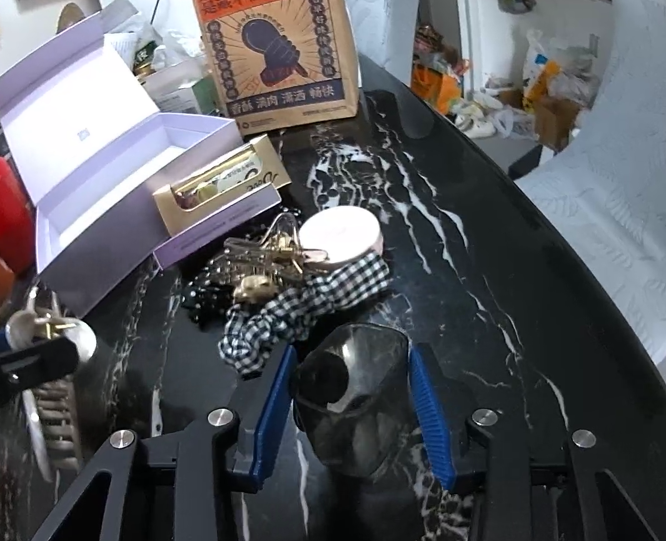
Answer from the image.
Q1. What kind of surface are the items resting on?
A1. They are resting on a shiny black tabletop with white marble-like veins.

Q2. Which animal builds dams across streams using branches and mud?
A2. The beaver

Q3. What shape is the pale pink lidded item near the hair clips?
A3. Round, like a short disc

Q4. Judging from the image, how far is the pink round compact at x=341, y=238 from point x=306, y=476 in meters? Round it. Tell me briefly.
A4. Around 0.13 m, point to point.

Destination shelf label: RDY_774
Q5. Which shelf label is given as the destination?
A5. The destination shelf label is RDY_774.

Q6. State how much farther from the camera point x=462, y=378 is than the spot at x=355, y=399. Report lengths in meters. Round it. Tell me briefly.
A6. Roughly 0.05 m.

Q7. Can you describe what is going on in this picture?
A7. A gripper with blue-lined jaws is positioned around a dark, shiny object on a cluttered table. Beyond it are hair accessories, a pale round item, an open lilac box and a brown paper bag with printed Chinese characters. More bags and clutter can be seen on the floor in the background.

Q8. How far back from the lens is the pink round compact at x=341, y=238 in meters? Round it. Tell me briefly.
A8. Close to 0.20 m.

